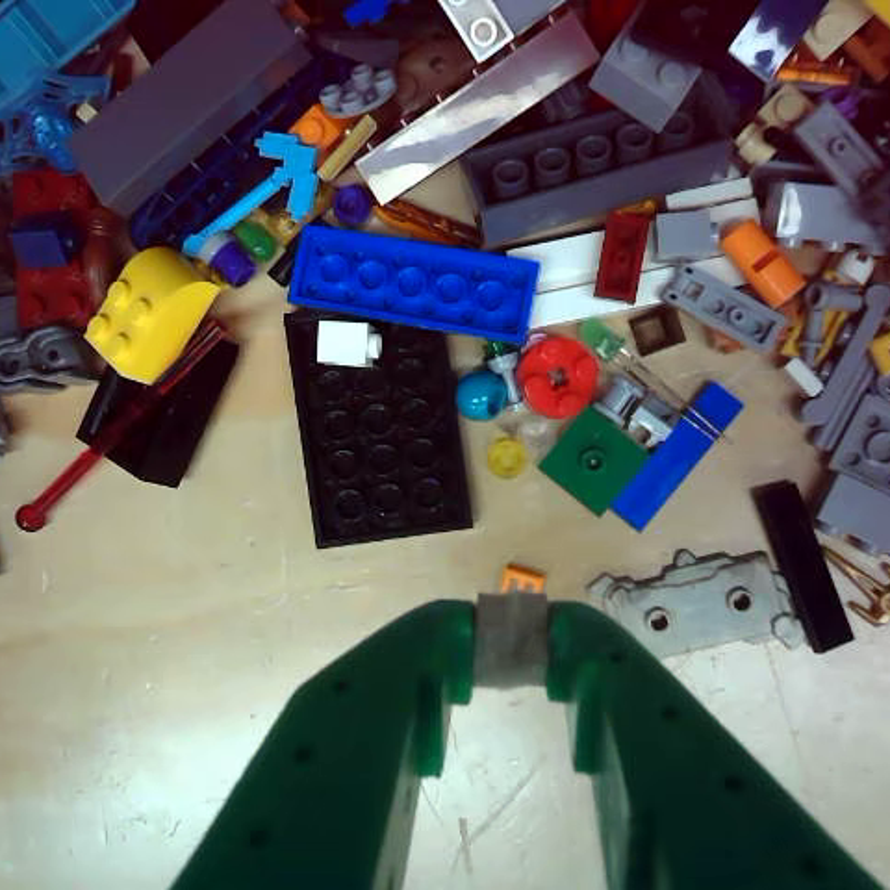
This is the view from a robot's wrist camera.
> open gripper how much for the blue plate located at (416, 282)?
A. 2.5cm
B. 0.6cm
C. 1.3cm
A. 2.5cm
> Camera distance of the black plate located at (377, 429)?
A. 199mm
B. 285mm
A. 199mm
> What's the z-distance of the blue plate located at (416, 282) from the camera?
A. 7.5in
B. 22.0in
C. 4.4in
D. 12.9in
A. 7.5in
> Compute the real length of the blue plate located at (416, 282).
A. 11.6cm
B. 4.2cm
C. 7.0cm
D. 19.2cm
C. 7.0cm
